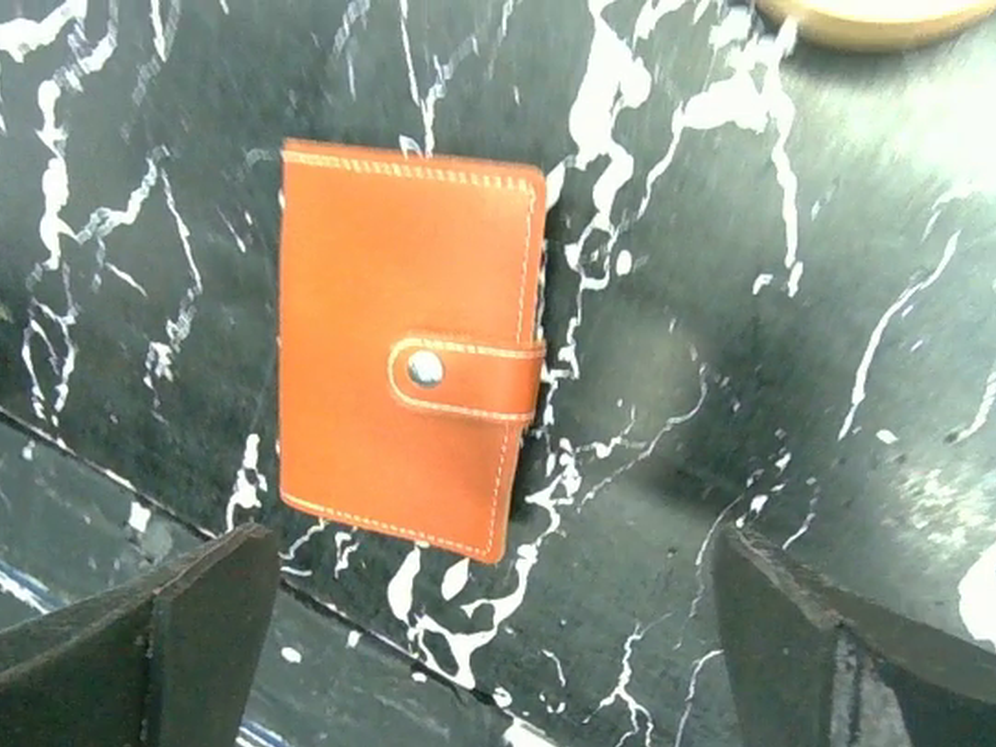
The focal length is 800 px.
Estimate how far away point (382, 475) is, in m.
0.23
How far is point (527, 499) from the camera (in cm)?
23.6
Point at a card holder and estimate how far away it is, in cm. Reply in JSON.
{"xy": [413, 350], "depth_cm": 20.7}
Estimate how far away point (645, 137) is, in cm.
19.8
